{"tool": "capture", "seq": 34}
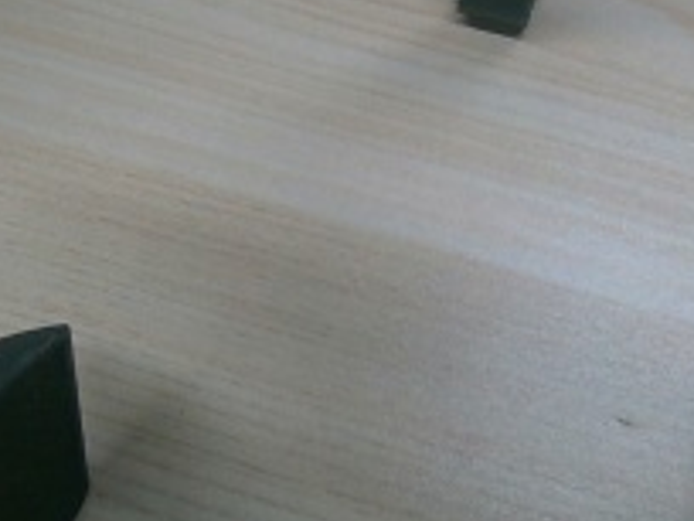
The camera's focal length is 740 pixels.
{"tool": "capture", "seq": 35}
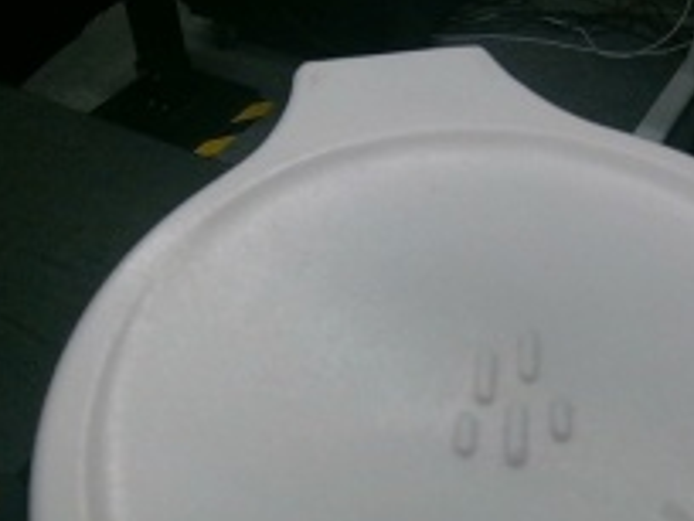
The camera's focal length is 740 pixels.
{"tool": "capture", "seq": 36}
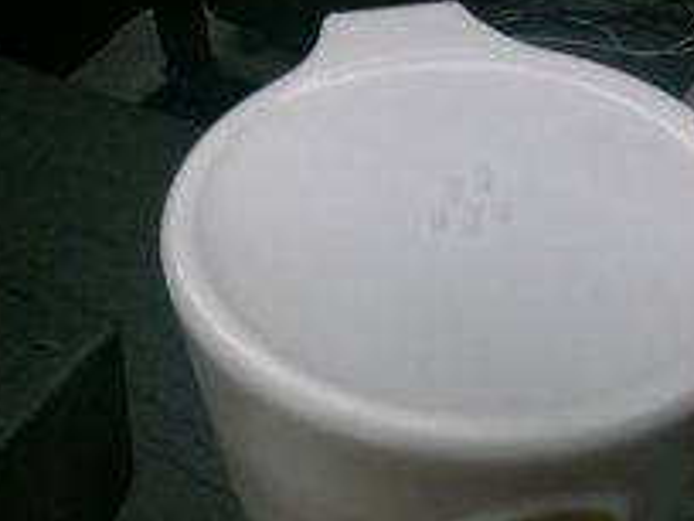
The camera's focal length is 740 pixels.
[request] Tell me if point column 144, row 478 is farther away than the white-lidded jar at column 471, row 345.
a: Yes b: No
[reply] a
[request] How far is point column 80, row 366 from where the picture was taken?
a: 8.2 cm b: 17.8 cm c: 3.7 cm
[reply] a
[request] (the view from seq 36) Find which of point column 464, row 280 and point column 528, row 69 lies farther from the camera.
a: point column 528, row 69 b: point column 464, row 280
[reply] a
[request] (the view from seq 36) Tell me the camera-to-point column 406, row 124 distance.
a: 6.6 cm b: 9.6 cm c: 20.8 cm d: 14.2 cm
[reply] b
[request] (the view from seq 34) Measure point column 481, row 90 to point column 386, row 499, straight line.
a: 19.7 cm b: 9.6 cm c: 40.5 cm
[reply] b
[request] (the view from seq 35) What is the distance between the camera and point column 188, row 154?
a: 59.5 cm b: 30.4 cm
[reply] b
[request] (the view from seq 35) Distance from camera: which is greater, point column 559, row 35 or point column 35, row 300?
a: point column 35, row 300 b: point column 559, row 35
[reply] b
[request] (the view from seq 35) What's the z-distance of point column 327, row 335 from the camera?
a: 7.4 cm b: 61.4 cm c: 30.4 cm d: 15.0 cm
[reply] a
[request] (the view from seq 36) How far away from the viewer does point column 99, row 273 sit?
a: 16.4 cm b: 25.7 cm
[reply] b
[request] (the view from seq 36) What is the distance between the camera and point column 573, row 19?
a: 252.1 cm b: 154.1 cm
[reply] a
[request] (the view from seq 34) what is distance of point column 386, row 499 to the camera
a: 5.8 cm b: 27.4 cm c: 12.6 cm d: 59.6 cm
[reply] c
